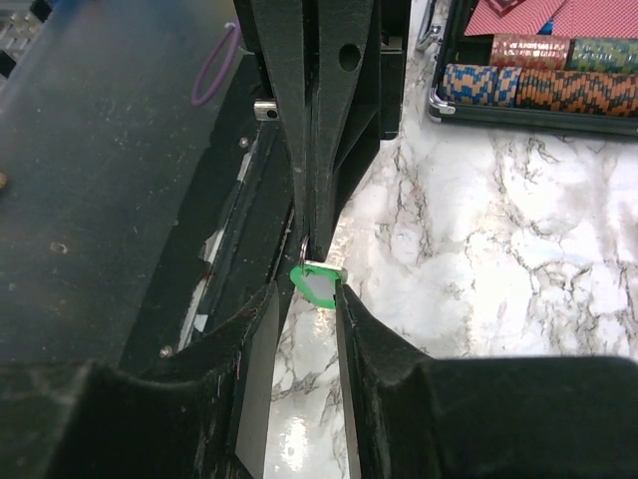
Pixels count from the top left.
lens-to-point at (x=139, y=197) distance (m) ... 0.450
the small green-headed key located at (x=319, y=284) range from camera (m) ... 0.171
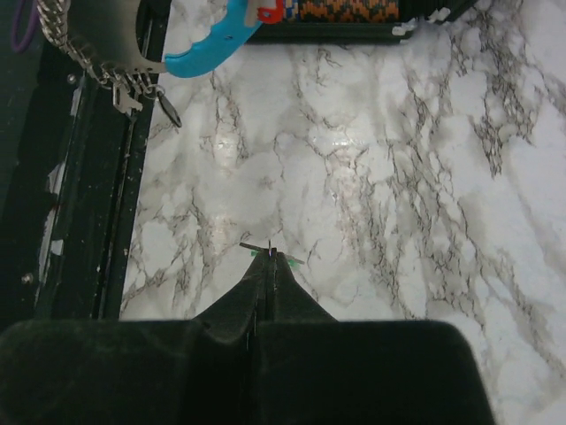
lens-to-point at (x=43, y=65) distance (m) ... 0.428
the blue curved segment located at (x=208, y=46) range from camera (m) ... 0.249
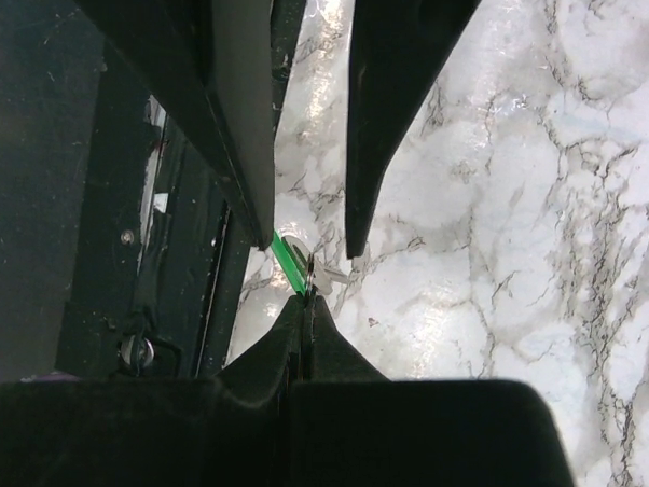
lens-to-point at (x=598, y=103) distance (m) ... 0.284
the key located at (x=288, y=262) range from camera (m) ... 0.147
